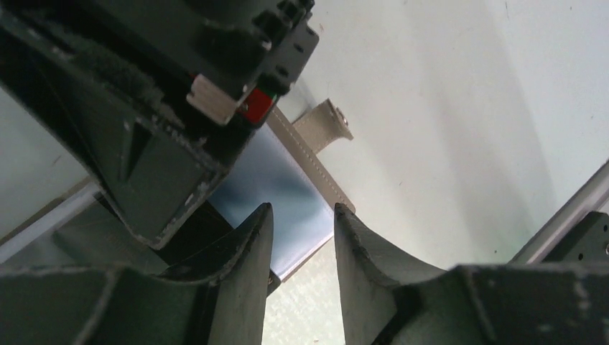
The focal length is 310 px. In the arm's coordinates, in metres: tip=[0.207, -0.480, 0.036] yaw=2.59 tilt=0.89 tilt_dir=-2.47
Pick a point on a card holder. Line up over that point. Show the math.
Card holder: pixel (287, 180)
Spot straight below the gripper: (293, 206)
Error right in the image: about -0.003 m
Error up in the image: about 0.013 m
Image right, in the arm's axes = (cos(yaw), sin(yaw)) = (cos(2.59), sin(2.59)) = (-0.852, 0.524)
Image up, in the arm's axes = (-sin(yaw), cos(yaw)) = (-0.524, -0.852)
Move = error right * image right + error up * image up = -0.003 * (-0.852, 0.524) + 0.013 * (-0.524, -0.852) = (-0.004, -0.013) m
Target = tip + move = (0.207, -0.480) + (-0.004, -0.013) = (0.203, -0.493) m
Length of the move = sqrt((-0.004)^2 + (-0.013)^2) = 0.014 m
Lined up already (within 0.02 m)? 0.014 < 0.02, so yes
